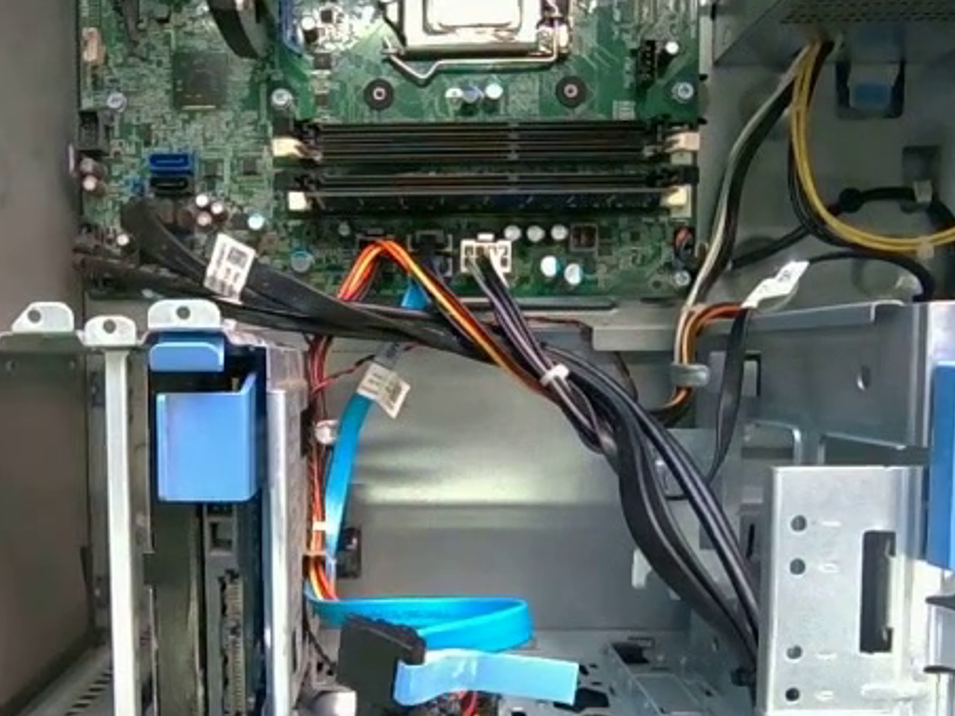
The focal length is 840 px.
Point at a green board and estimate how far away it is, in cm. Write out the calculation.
Position in the image: (170, 89)
Opposite edges: (81, 102), (696, 102)
Size in the image = 696 - 81 = 615 px
Physical size ≈ 24.3 cm
Distance from the camera = focal length × physical size / size in the image = 840 × 24.3 / 615 = 33.2 cm
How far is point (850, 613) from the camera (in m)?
0.191
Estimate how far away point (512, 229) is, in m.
0.323
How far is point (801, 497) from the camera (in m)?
0.189
